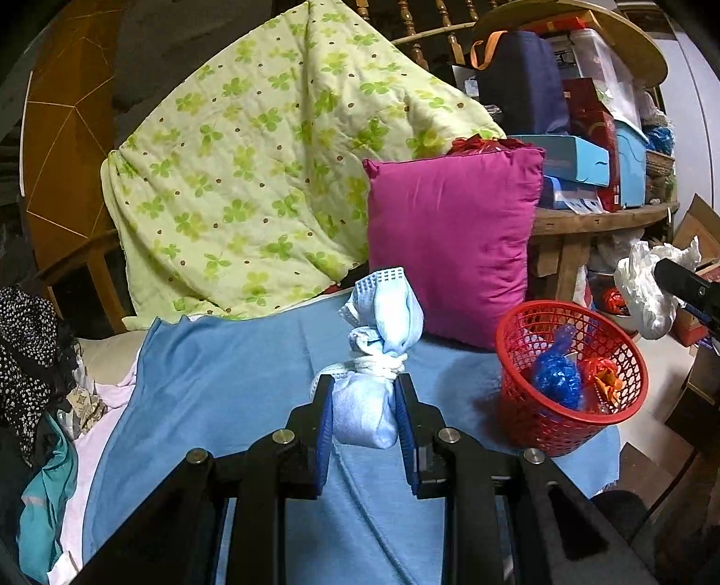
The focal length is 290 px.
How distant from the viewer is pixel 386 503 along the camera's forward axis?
0.27 meters

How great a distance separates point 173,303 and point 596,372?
1243 mm

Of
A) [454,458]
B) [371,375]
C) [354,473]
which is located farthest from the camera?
[354,473]

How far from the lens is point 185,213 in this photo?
0.91 metres

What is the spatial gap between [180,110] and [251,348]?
1.02m

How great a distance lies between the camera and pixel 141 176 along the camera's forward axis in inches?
32.41

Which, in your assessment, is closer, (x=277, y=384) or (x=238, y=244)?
(x=277, y=384)

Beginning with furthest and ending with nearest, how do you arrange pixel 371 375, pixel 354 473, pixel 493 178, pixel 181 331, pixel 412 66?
pixel 412 66, pixel 181 331, pixel 493 178, pixel 354 473, pixel 371 375

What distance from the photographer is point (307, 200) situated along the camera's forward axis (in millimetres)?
1027

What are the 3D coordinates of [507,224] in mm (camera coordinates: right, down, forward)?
(228, -108, 389)

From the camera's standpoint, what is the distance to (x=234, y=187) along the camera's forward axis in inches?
37.93

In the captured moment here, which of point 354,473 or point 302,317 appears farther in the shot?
point 302,317

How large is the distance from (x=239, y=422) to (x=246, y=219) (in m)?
0.79

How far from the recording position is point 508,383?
0.990ft

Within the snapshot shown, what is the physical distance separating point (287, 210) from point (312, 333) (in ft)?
1.86

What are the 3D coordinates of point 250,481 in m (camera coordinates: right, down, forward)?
(-0.027, 0.046, 0.055)

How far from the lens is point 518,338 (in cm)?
38.8

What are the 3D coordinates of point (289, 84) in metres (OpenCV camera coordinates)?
(-0.285, -0.856, 0.907)

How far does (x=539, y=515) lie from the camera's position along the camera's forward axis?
39 mm

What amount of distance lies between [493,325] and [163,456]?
2.091 ft

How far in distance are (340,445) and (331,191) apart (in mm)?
785

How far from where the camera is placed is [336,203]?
92.5 cm
